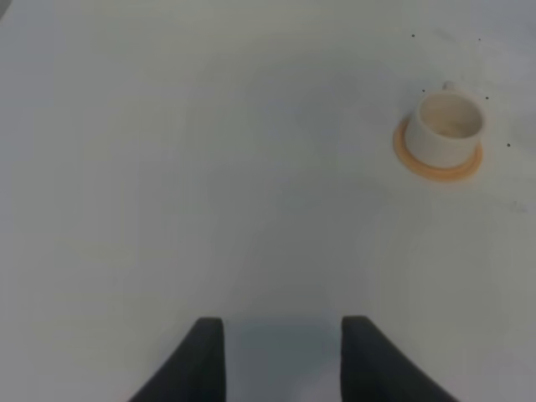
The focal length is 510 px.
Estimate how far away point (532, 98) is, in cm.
45.7
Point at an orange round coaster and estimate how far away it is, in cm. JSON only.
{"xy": [456, 173], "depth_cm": 40.9}
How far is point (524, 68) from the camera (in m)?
0.48
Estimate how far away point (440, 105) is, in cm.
40.6
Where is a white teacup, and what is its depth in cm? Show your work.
Location: (445, 129)
Opposite edges: (416, 107), (474, 152)
Span in pixels = √((474 - 416)² + (152 - 107)²) = 73 px
True span ≈ 5.7 cm
Distance = focal length × true span / span in pixels = 510 × 5.7 / 73 = 39.8 cm
